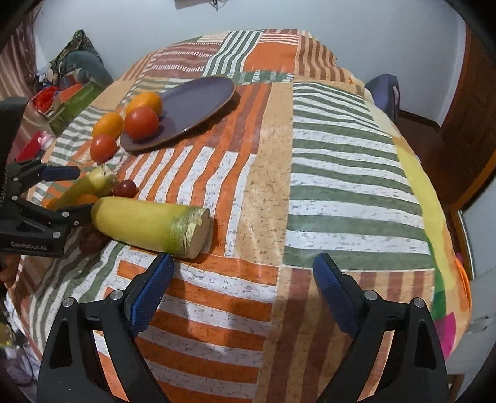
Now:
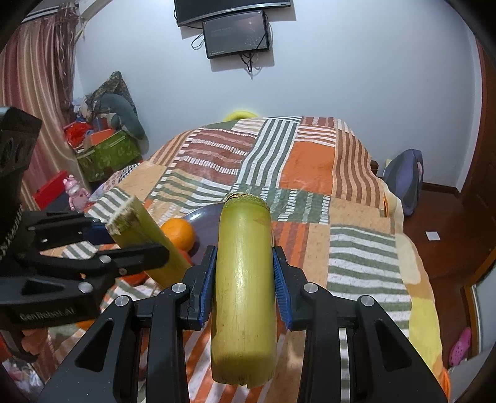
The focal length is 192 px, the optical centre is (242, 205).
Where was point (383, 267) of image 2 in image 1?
[354, 112]
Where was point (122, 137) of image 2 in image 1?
[90, 88]
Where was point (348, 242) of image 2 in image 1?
[312, 90]
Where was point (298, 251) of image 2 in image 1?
[261, 97]
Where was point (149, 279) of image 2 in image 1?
[120, 149]
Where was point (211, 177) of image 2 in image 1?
[179, 76]
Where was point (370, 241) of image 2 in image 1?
[335, 94]
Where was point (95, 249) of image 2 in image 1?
[69, 160]
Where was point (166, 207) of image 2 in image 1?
hidden
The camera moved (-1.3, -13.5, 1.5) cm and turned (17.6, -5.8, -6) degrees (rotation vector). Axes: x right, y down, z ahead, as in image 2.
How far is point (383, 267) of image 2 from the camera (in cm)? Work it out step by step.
Same point in image 1: (354, 112)
Lens distortion: too large to triangulate
Depth: about 20.9 cm
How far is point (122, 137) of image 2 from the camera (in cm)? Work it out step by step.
Same point in image 1: (90, 88)
Lens distortion: too large to triangulate
Depth: about 129.7 cm
